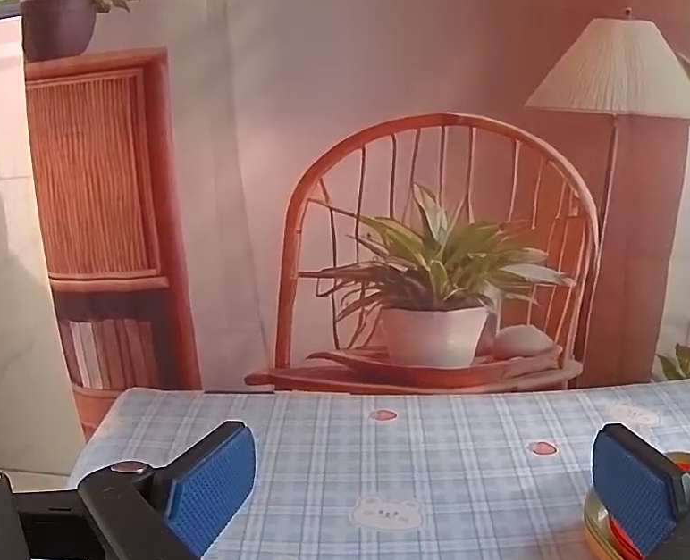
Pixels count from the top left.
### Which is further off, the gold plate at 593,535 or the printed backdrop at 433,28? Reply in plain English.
Between the gold plate at 593,535 and the printed backdrop at 433,28, the one lying at greater depth is the printed backdrop.

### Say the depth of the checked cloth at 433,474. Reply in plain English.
Relative to the camera, the checked cloth at 433,474 sits at a depth of 66.0 centimetres.

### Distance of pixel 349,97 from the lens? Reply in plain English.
In camera coordinates, pixel 349,97 has a depth of 79.0 centimetres.

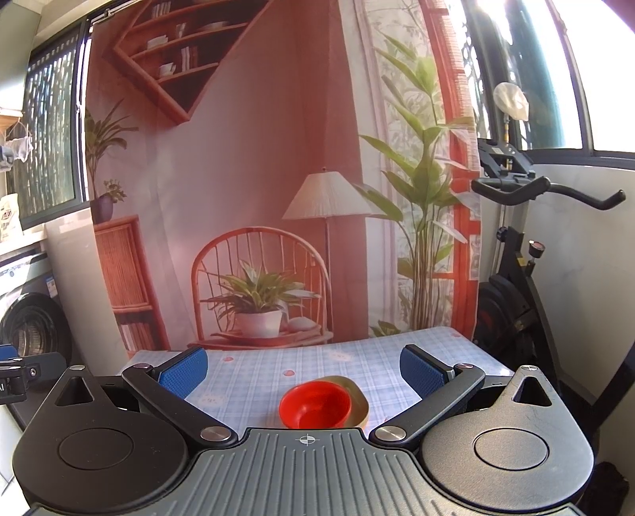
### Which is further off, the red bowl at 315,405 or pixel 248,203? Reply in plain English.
Between the red bowl at 315,405 and pixel 248,203, the one lying at greater depth is pixel 248,203.

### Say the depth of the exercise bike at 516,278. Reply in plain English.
Relative to the camera, the exercise bike at 516,278 sits at a depth of 80.7 centimetres.

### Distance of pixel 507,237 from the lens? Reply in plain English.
In camera coordinates, pixel 507,237 has a depth of 83.8 centimetres.

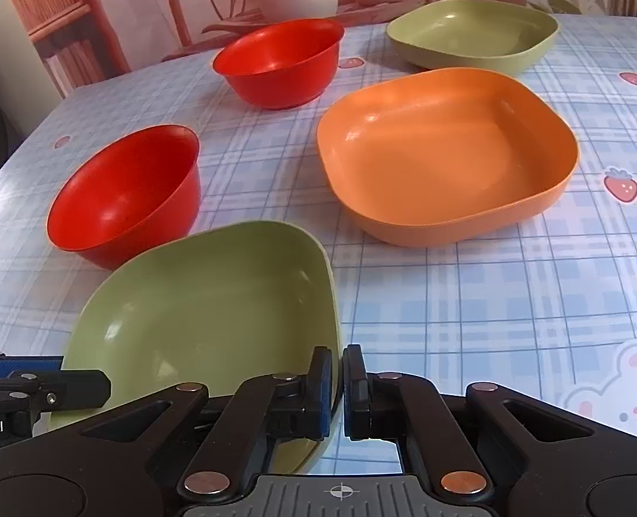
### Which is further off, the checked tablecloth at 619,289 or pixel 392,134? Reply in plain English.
Between the checked tablecloth at 619,289 and pixel 392,134, the one lying at greater depth is pixel 392,134.

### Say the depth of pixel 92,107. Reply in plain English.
Relative to the camera, pixel 92,107 sits at a depth of 52.6 centimetres.

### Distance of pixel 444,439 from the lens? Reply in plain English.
In camera coordinates, pixel 444,439 has a depth of 6.8 centimetres.

